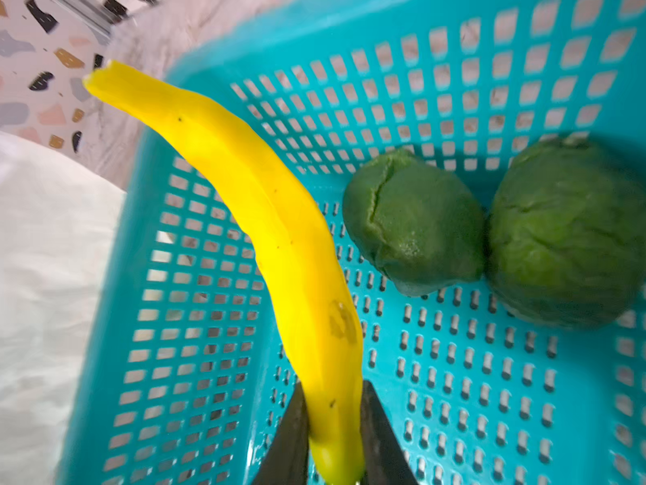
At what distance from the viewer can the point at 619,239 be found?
8.3cm

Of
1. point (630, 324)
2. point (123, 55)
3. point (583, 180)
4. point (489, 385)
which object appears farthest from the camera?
point (123, 55)

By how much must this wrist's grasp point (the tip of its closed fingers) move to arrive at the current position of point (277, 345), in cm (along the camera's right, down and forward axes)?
(-3.8, 2.4, 11.7)

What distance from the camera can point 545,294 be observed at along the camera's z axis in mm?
94

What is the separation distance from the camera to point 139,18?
1.523 feet

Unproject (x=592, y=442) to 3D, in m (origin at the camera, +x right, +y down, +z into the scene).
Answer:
(0.120, 0.083, 0.116)

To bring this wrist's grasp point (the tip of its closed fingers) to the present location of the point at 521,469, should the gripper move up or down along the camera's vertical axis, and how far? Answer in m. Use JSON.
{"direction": "down", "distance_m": 0.054}

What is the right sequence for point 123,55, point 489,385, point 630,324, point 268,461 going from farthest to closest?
1. point 123,55
2. point 489,385
3. point 630,324
4. point 268,461

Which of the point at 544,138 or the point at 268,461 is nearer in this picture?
the point at 268,461

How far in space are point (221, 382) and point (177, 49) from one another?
0.41 m

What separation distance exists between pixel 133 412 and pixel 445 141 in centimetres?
21.6

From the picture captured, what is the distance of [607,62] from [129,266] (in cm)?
21.8

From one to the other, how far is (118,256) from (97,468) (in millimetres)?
101

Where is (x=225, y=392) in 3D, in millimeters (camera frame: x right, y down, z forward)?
(-69, 99, 195)

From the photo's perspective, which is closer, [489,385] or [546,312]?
[546,312]

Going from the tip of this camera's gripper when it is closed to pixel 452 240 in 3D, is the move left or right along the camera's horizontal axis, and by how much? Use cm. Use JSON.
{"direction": "right", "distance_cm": 5.2}

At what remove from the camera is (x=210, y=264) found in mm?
187

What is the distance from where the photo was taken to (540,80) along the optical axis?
94mm

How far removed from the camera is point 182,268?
17.1 cm

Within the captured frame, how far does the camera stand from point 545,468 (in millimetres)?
123

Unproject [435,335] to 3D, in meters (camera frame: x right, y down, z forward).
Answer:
(0.066, 0.051, 0.156)

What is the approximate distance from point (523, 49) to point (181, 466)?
0.862 feet

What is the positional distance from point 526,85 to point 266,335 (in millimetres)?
207

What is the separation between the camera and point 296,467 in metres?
0.07

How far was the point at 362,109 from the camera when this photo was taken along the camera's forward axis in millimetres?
134

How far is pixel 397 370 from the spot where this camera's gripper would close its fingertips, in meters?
0.09

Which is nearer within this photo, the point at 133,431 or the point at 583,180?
the point at 583,180
